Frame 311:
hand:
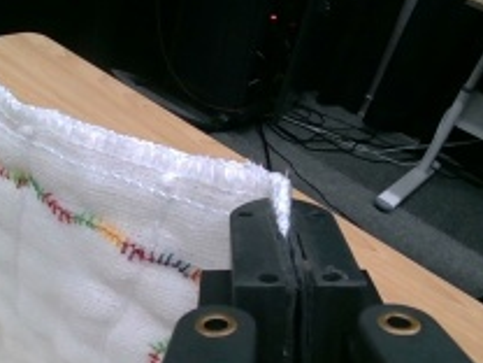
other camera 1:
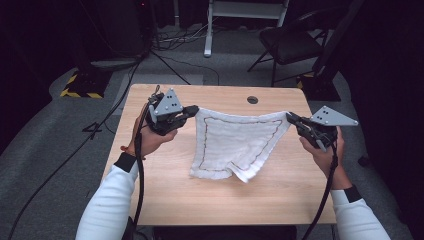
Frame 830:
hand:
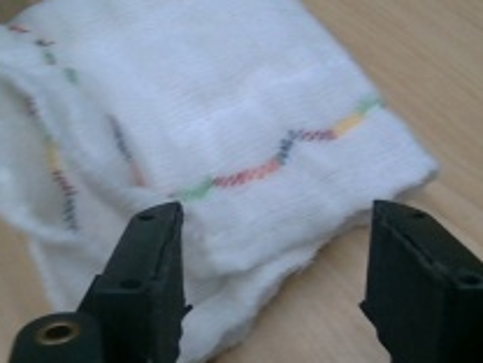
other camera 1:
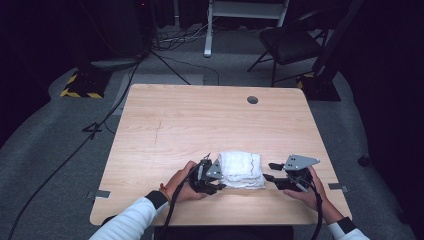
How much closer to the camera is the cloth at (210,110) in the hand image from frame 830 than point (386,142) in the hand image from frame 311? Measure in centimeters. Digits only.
203
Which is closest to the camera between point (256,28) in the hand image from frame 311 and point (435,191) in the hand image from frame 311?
point (256,28) in the hand image from frame 311
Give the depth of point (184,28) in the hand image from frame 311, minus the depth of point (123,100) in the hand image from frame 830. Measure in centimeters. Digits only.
154
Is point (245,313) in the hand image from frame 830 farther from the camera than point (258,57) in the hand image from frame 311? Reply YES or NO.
NO
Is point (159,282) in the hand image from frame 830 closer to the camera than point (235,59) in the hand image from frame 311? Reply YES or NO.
YES
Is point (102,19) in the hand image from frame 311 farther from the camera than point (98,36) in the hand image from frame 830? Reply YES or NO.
YES
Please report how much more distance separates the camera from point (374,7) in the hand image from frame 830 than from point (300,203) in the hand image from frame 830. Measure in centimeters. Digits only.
9
